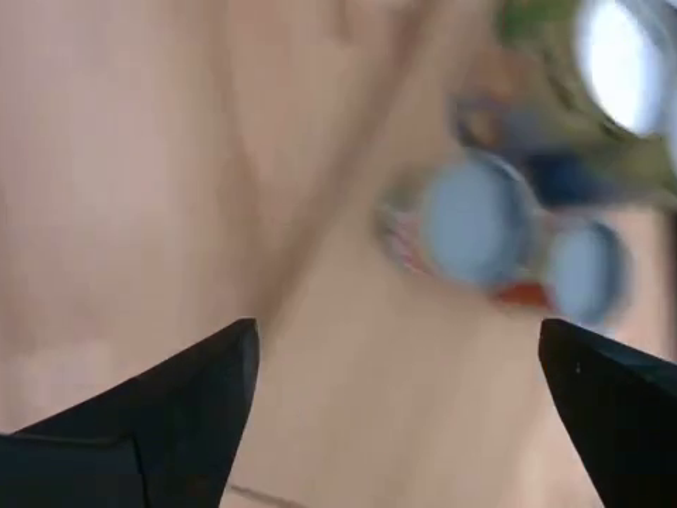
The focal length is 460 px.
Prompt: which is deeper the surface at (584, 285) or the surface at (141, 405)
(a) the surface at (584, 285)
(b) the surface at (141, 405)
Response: a

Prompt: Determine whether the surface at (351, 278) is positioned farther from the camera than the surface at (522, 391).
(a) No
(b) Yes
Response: a

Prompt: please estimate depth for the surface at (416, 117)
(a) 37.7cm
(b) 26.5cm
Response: b

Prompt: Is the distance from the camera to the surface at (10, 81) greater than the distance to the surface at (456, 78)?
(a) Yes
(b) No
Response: b

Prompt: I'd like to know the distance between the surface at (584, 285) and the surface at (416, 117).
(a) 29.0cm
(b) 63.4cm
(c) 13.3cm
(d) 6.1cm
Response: c

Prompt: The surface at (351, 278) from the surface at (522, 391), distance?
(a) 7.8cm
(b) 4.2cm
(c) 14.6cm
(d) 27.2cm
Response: c

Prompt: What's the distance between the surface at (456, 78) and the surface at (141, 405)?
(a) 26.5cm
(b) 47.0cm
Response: a

